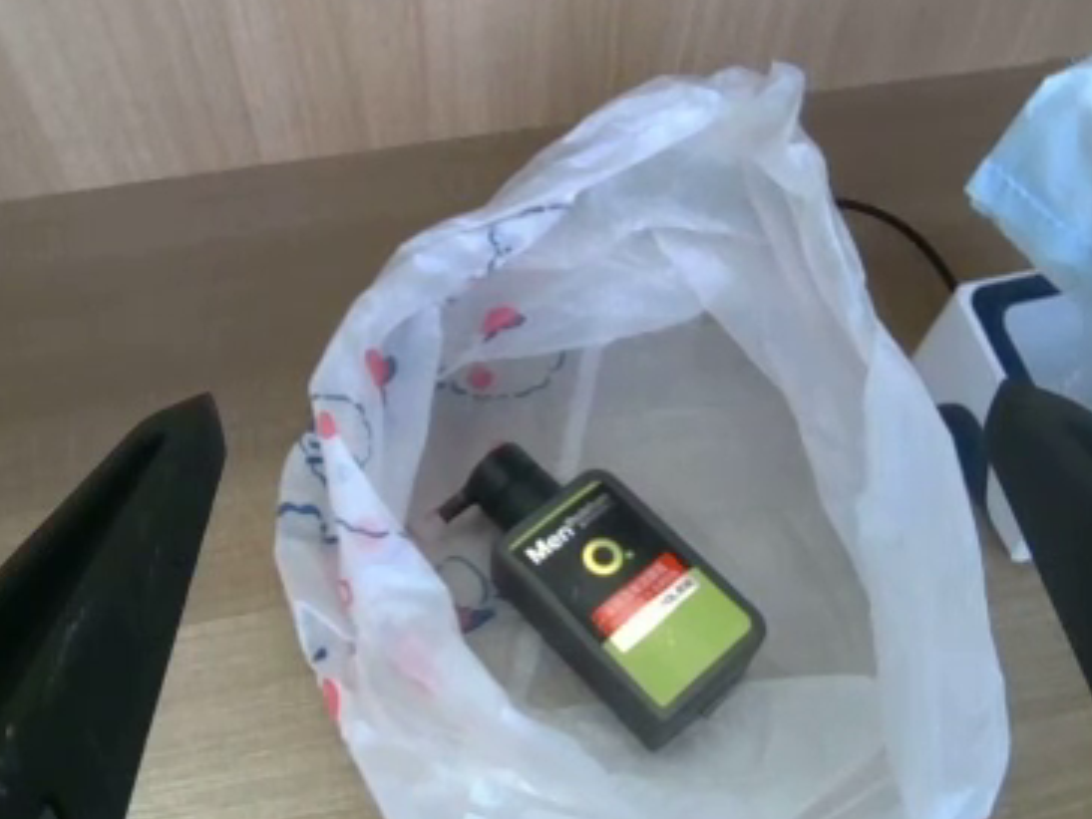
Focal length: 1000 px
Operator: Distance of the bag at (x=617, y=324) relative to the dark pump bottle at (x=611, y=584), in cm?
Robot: 15 centimeters
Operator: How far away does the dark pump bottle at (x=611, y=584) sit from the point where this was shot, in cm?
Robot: 37 centimeters
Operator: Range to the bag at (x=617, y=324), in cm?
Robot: 47 centimeters
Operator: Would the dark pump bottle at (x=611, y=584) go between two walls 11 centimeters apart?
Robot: yes
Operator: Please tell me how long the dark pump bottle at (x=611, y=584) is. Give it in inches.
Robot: 5 inches
